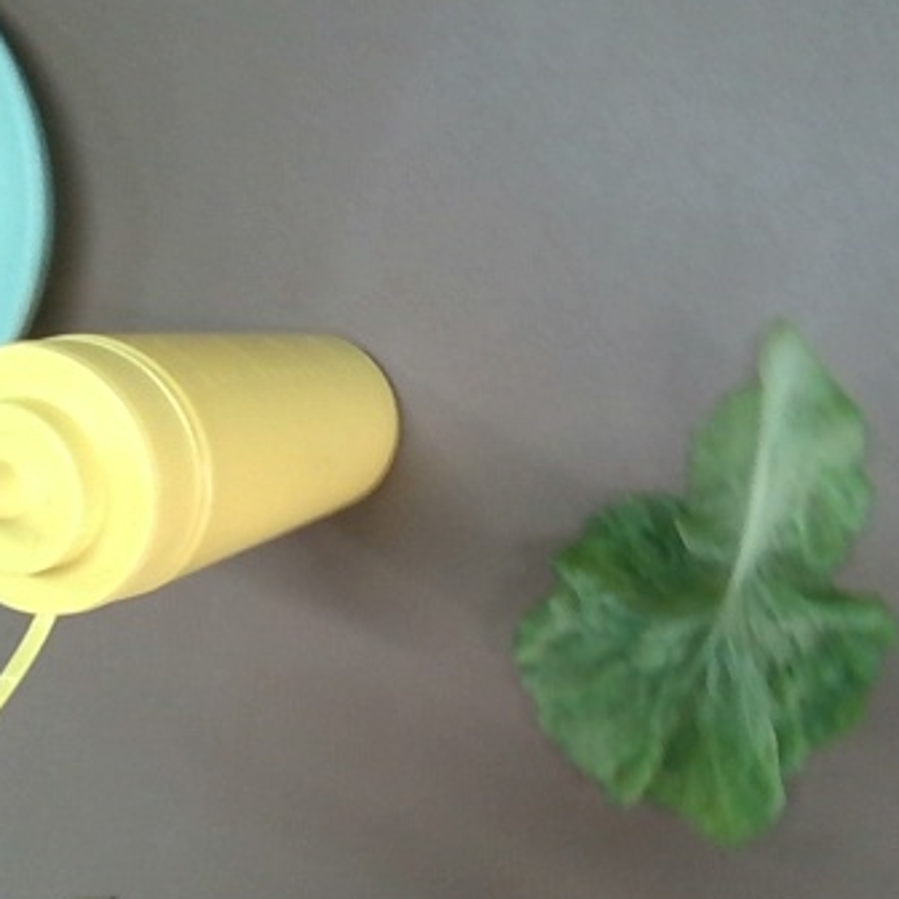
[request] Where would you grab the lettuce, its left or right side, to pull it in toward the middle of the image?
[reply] left
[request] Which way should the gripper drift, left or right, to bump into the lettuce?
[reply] right
